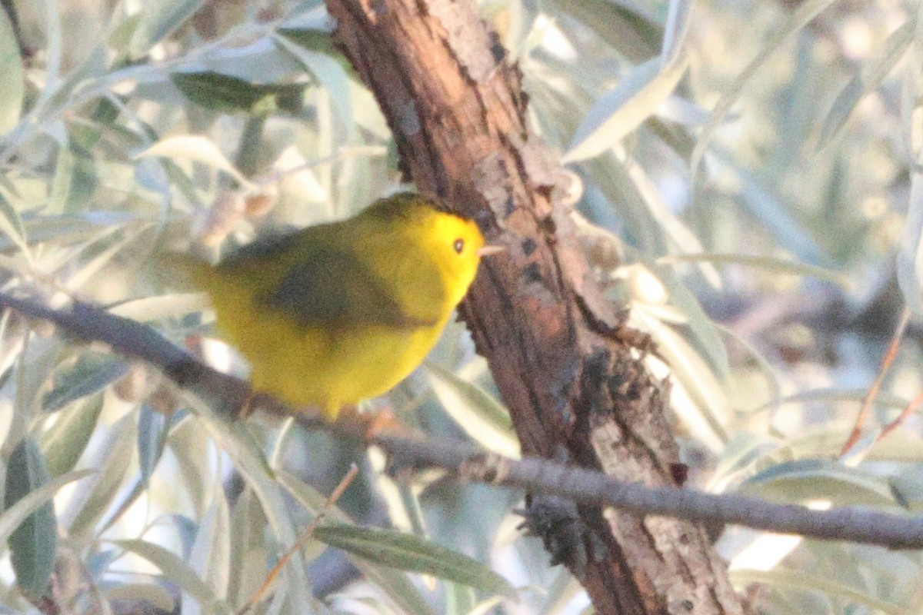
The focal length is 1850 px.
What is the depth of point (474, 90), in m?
0.53
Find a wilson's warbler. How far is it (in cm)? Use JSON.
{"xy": [342, 300], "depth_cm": 56.2}
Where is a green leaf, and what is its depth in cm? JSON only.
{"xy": [412, 555], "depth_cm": 53.7}
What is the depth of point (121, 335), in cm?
50.6
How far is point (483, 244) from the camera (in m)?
0.54
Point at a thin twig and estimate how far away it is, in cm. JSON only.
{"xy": [877, 382], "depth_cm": 56.2}
